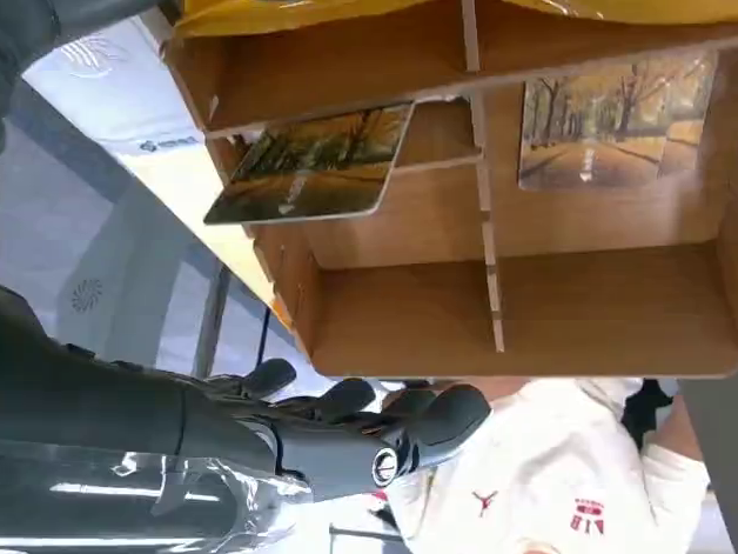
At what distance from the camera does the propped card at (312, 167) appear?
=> About 0.150 meters.
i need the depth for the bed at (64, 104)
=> I can't spot any bed.
